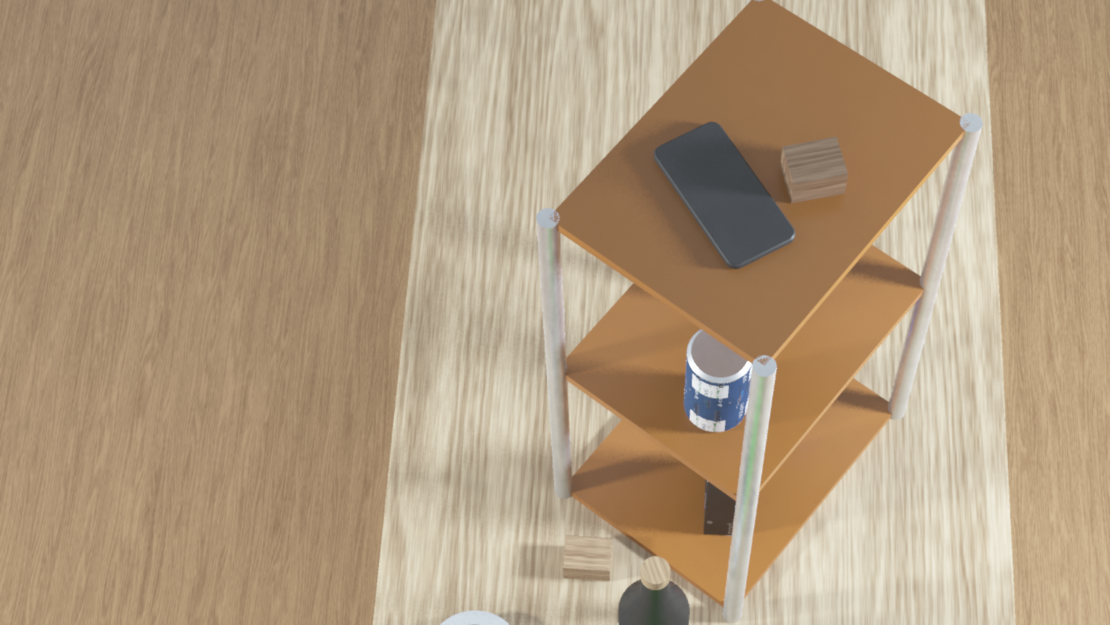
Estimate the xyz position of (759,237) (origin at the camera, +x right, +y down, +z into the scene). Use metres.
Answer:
(0.188, -0.069, 1.945)

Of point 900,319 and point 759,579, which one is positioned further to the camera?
point 759,579

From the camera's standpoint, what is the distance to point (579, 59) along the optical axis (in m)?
2.819

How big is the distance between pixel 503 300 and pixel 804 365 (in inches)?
20.90

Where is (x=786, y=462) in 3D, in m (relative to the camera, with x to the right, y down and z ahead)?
(0.275, 0.177, 2.519)

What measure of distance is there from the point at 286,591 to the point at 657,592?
1261 mm

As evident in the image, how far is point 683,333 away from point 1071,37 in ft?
5.807

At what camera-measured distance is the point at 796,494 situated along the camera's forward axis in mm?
2499

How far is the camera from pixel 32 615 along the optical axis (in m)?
3.298

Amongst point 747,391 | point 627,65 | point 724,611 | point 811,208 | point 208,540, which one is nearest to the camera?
point 811,208

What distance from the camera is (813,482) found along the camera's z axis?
250.5cm

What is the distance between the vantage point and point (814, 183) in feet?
6.392

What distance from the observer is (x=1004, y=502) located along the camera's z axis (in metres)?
2.500

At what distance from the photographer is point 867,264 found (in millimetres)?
2291

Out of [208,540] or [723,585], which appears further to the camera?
[208,540]

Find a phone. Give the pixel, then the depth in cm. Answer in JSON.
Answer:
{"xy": [724, 195], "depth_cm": 196.8}

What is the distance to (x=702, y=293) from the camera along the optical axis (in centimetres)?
192.8

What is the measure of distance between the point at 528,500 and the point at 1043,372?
1251mm
